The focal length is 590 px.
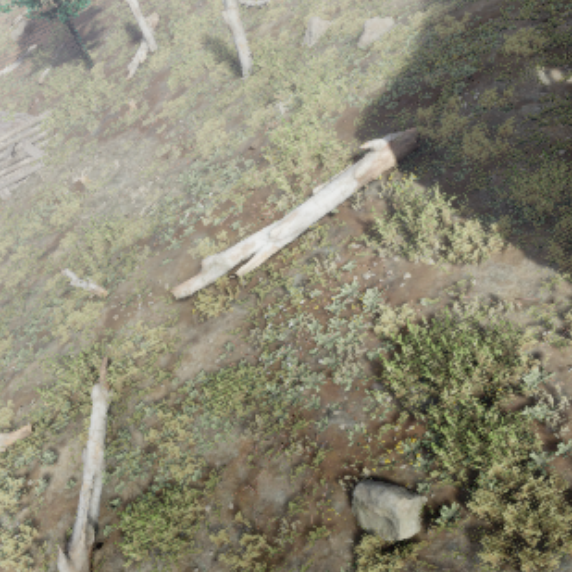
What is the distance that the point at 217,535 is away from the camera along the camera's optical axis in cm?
833

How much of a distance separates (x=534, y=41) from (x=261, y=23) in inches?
427

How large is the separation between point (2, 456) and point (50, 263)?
277 inches

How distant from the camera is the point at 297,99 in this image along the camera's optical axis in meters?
15.5

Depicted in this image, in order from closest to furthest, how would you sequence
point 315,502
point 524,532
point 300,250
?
point 524,532, point 315,502, point 300,250

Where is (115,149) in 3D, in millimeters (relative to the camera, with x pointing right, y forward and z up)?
(-5757, 20563, 4368)

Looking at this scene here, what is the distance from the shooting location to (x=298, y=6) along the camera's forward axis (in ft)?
68.0

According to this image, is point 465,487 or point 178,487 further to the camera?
point 178,487

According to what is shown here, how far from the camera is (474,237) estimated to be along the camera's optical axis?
10391 mm

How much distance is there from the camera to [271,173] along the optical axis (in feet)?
42.9

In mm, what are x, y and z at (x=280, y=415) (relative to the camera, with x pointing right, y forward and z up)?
(-106, 9420, -2143)

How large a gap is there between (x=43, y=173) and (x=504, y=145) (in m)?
16.4

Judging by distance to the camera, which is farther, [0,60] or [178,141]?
[0,60]

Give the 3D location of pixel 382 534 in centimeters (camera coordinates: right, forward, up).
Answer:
(127, 746, -329)

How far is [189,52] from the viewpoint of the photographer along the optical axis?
856 inches

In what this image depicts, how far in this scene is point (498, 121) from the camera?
1213 centimetres

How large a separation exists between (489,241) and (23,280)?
1267 centimetres

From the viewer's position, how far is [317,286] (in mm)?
11124

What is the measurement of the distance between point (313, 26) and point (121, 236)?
833 cm

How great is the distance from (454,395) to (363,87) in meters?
7.96

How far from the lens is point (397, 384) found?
8.75m

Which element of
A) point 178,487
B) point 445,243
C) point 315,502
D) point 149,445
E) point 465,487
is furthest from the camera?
point 445,243

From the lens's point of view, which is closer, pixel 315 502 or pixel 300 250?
pixel 315 502
